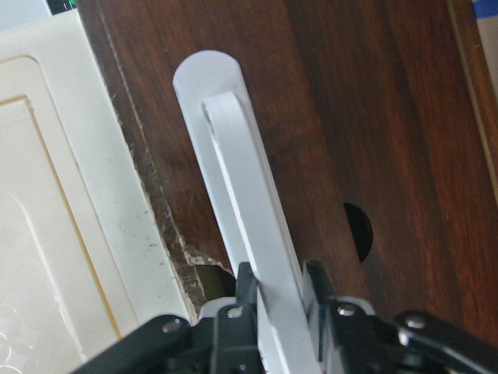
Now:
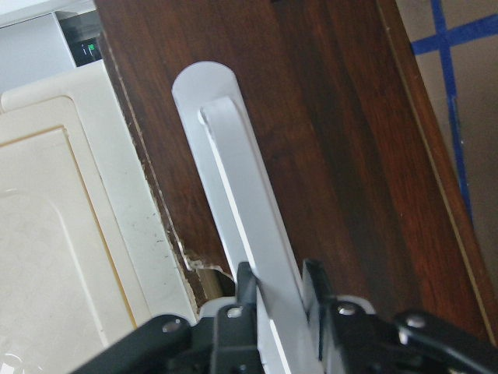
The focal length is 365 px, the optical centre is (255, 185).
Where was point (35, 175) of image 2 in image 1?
out of view
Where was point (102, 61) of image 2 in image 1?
[77, 14]
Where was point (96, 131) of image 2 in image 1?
[70, 104]
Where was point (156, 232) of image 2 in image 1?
[149, 234]
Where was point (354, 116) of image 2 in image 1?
[398, 94]
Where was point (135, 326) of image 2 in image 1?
hidden
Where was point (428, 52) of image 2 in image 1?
out of view
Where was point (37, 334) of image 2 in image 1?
[2, 357]
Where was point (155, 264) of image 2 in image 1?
[147, 273]
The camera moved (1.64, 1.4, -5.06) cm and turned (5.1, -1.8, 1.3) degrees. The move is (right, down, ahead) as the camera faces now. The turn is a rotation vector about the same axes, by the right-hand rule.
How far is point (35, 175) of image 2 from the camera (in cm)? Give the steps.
In image 1: out of view, so can't triangulate
Depth ≈ 23.9 cm
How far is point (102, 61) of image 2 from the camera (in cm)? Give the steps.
In image 1: (77, 14)
Lens distortion: small
Without the rotation = (77, 14) rotated by (-5.1, 1.8, -1.3) degrees = (94, 58)
Parallax in x = 94 − 102 = -8 px, too small to triangulate
Depth ≈ 24.7 cm
